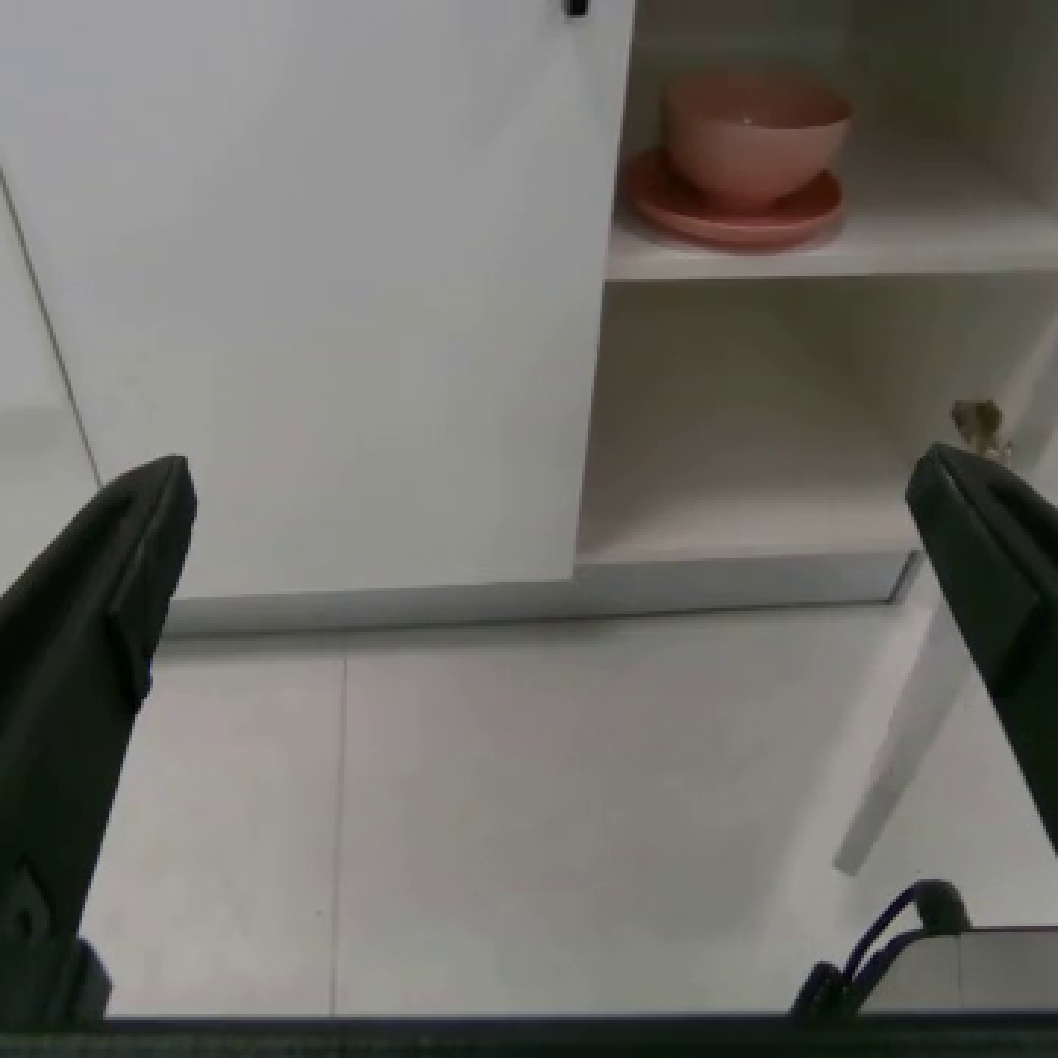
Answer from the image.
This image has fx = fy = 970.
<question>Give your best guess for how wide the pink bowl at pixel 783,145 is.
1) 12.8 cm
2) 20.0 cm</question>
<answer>1</answer>
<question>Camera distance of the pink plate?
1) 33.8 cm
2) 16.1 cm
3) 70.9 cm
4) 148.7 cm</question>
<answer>3</answer>
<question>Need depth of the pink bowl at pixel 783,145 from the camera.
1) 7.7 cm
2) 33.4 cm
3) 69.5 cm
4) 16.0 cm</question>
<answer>3</answer>
